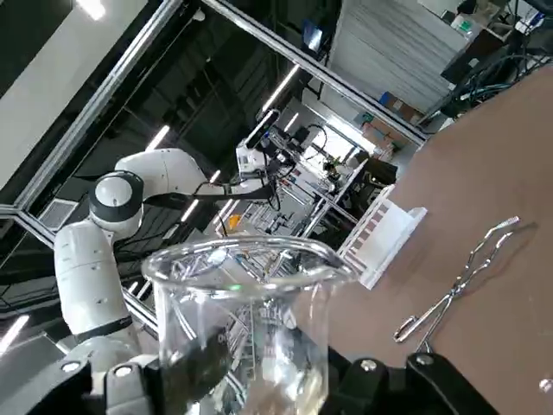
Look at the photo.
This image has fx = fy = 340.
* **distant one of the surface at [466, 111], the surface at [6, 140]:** the surface at [6, 140]
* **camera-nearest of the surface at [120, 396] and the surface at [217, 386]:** the surface at [120, 396]
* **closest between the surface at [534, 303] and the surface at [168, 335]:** the surface at [168, 335]
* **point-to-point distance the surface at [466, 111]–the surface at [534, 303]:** 83 centimetres
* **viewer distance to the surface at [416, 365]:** 11 centimetres
